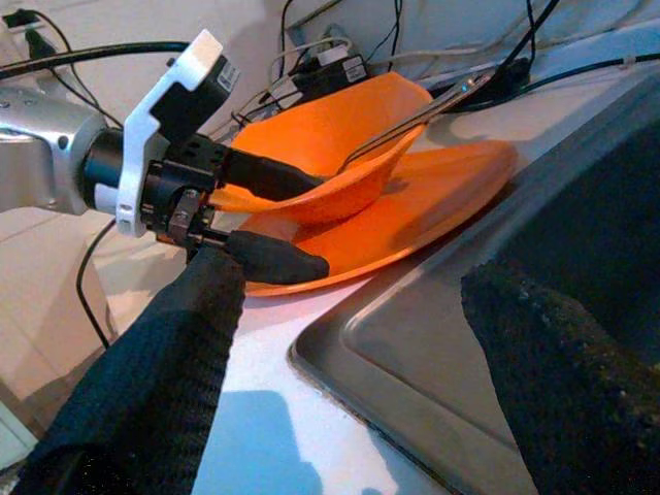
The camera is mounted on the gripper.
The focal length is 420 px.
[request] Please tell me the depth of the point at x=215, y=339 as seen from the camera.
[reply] Roughly 8.0 centimeters.
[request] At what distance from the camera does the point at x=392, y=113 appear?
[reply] Roughly 33.8 centimeters.
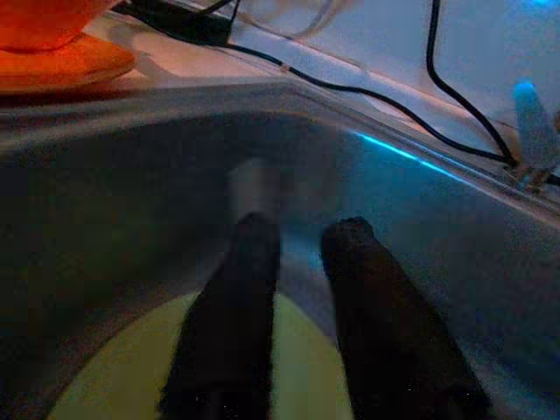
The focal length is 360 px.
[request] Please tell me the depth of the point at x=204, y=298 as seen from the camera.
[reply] Roughly 6.7 centimeters.
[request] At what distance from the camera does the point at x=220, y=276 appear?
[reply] Roughly 7.3 centimeters.
